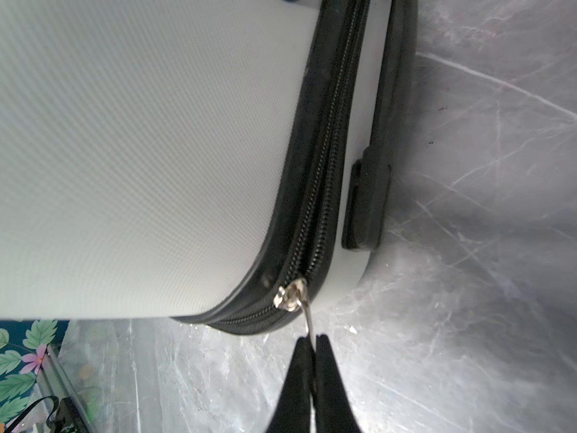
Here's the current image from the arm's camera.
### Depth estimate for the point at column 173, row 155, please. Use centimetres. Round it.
7cm

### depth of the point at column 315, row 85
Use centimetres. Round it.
10cm

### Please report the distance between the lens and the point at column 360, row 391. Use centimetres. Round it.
17cm

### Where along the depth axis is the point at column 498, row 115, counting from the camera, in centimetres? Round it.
15cm

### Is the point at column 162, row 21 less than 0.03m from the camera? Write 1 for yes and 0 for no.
0

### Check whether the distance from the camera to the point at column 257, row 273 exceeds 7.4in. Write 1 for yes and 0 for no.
0

